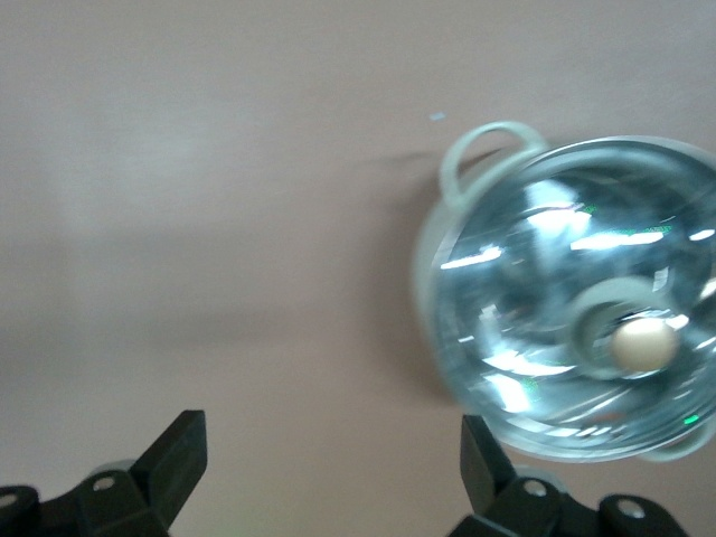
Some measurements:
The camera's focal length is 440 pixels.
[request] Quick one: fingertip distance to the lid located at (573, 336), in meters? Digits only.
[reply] 0.212
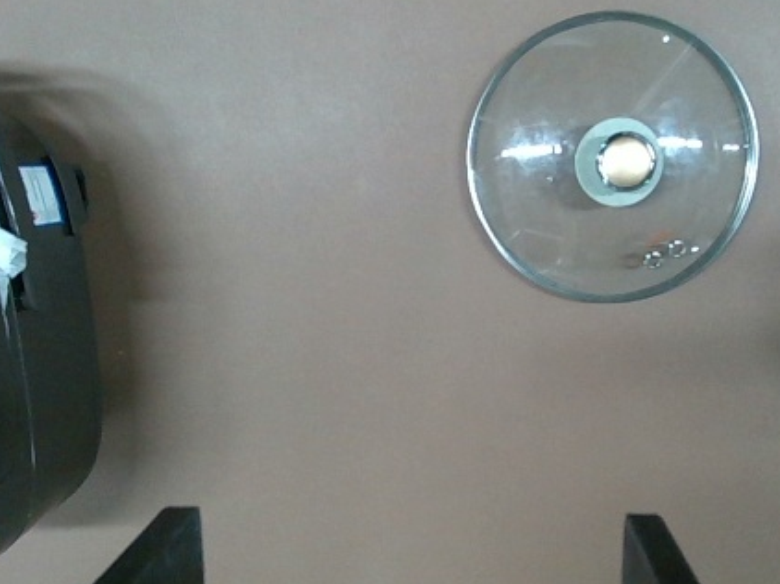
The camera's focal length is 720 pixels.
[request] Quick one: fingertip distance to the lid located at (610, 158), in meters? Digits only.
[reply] 0.431
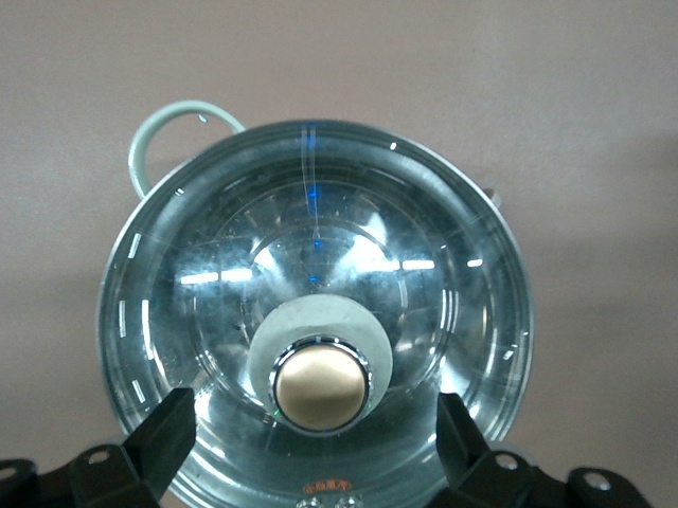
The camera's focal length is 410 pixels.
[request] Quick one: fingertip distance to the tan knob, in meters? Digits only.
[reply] 0.013
